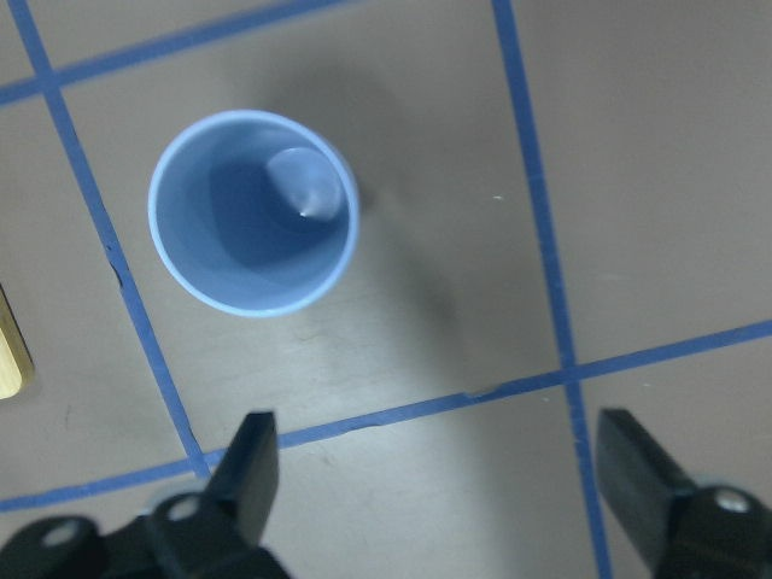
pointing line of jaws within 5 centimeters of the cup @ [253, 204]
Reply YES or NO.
NO.
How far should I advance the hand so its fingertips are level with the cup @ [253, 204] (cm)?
16.1 centimeters.
